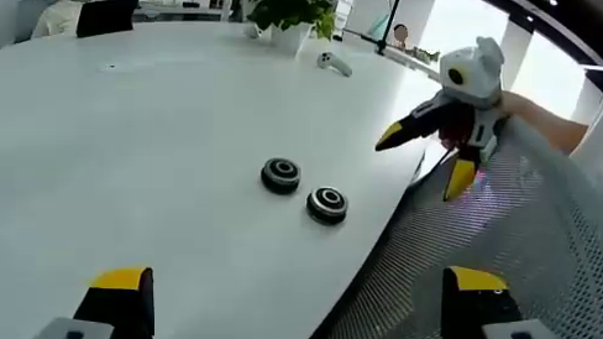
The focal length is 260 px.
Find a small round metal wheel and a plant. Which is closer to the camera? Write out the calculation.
Small round metal wheel: pixel (281, 173), depth ≈ 27.9 cm
Plant: pixel (289, 3), depth ≈ 80.4 cm
Compare the depths: 27.9 < 80.4
Closer to the camera: small round metal wheel
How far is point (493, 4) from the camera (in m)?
3.819
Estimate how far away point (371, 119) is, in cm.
56.4
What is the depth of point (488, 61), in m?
0.235
